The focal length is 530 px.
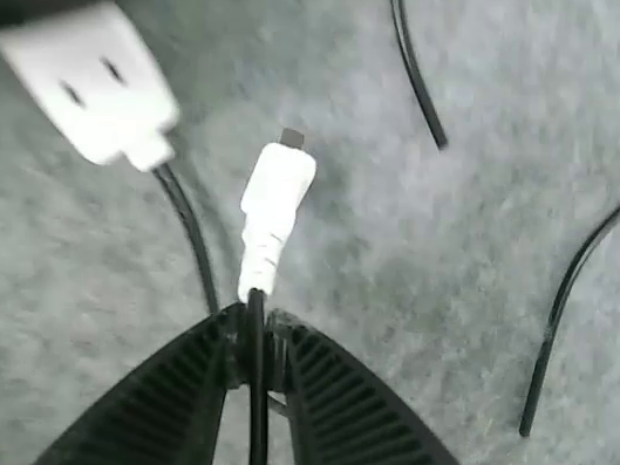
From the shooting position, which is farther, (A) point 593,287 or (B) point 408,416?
(A) point 593,287

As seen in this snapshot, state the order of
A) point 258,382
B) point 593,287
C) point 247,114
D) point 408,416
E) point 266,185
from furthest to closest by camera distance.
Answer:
point 593,287
point 247,114
point 266,185
point 258,382
point 408,416

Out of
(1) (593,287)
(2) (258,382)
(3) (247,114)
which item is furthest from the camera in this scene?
(1) (593,287)

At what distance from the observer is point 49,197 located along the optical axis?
0.162 m

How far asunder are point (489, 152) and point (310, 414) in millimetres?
123

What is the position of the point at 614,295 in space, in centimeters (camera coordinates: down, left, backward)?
(2.5, -11.9, -21.1)

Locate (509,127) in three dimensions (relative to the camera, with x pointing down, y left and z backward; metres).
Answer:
(-0.036, -0.068, -0.184)

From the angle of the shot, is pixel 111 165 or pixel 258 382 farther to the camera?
pixel 111 165

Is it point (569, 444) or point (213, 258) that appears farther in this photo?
point (569, 444)

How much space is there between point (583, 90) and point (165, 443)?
0.572 ft

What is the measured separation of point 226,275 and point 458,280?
0.085 metres

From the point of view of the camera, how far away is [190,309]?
180mm

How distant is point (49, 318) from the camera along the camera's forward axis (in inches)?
6.77

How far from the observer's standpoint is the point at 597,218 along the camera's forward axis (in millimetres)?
200

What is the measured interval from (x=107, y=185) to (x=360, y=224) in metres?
0.084

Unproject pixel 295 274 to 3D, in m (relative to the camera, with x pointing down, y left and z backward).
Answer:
(0.015, 0.005, -0.184)

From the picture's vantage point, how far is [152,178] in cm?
16.6

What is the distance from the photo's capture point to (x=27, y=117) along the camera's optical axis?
0.155m

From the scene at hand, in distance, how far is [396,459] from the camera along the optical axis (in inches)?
3.35

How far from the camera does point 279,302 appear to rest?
18.5 cm

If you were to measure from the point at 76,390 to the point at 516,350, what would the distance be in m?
0.164

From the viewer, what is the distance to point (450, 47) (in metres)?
0.173

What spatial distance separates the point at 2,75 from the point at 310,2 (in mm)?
92
